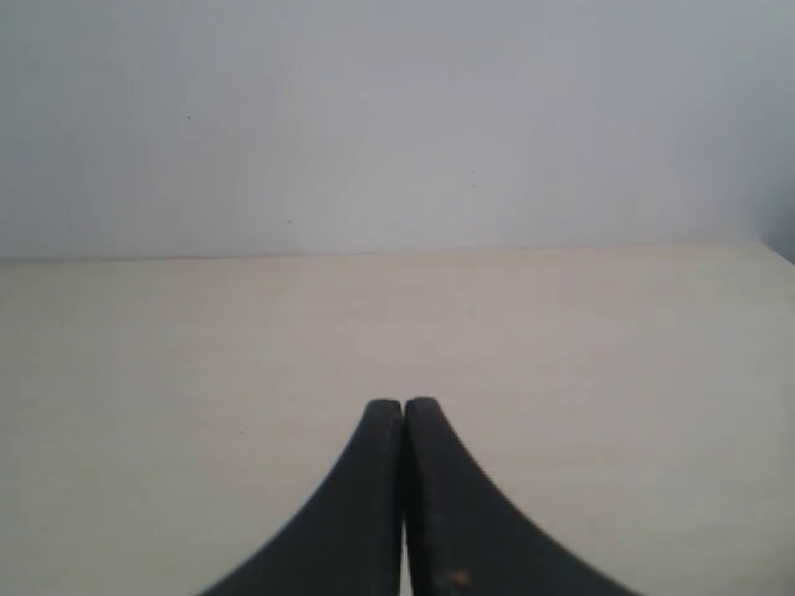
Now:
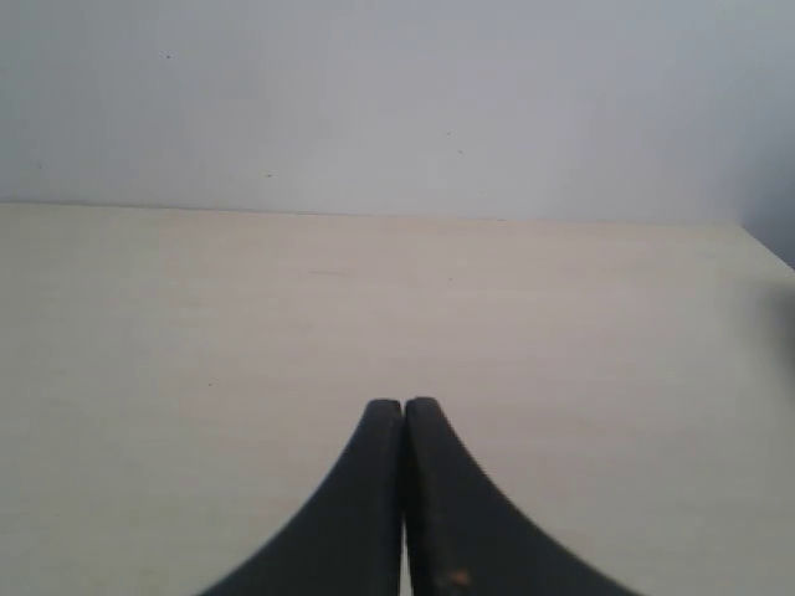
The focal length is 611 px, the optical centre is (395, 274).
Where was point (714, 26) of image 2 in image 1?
[718, 44]
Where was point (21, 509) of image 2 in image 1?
[70, 564]
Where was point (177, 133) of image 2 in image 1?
[199, 183]
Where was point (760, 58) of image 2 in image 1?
[767, 71]
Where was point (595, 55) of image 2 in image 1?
[600, 80]
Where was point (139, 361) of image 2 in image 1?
[174, 410]
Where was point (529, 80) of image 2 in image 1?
[537, 108]
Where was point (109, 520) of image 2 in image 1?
[154, 571]
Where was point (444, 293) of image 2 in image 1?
[466, 324]
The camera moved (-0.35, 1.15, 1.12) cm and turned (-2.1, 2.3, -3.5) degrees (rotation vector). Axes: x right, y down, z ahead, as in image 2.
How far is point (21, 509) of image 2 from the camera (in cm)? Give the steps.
Same point in image 1: (70, 564)
Lens distortion: small
Without the rotation = (70, 564) rotated by (2.1, -2.3, 3.5) degrees = (27, 522)
Disparity in y = 522 - 509 = 13 px
Pixels from centre = 522 - 274 = 248 px
Depth = (focal length · move down - pixels from centre · move ahead) / disparity = (611 · 1.15 - 248 · 1.12) / 13 = (702.65 - 277.76) / 13 = 424.89 / 13 = 32.7 cm
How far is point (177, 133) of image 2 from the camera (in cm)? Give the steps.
Same point in image 1: (199, 183)
Lens distortion: small
Without the rotation = (199, 183) rotated by (2.1, -2.3, 3.5) degrees = (177, 146)
Disparity in y = 146 - 133 = 13 px
Pixels from centre = 146 - 274 = -128 px
Depth = (focal length · move down - pixels from centre · move ahead) / disparity = (611 · 1.15 - (-128) · 1.12) / 13 = (702.65 - (-143.36)) / 13 = 846.01 / 13 = 65.1 cm
